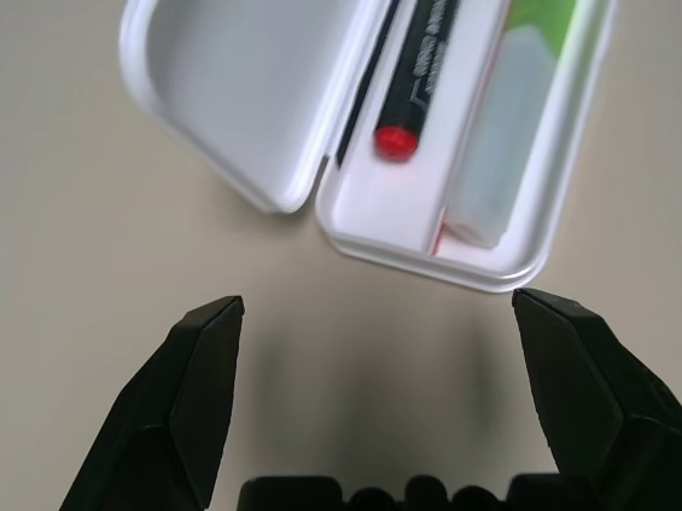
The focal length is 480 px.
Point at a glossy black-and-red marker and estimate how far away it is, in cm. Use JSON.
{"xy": [413, 83], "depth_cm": 18.4}
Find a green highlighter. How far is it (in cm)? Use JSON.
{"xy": [485, 180], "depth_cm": 16.9}
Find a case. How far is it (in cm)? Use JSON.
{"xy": [274, 85], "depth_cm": 16.3}
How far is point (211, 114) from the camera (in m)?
0.14
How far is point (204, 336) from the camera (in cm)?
9.7
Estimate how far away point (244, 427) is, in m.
0.18
